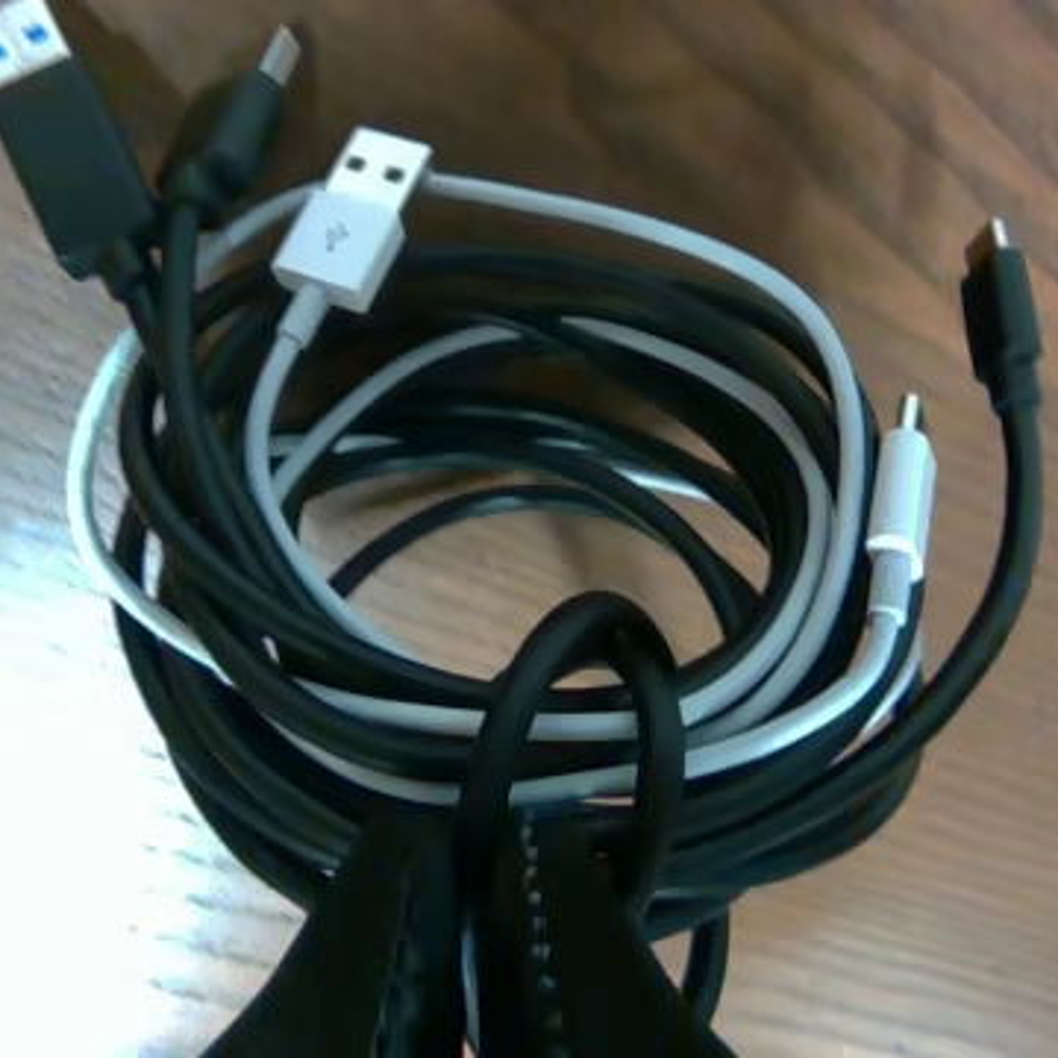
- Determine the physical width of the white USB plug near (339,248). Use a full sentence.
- The width of the white USB plug near (339,248) is 1.4 cm.
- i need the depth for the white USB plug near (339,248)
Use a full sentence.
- From where the picture was taken, the white USB plug near (339,248) is about 13.2 cm away.
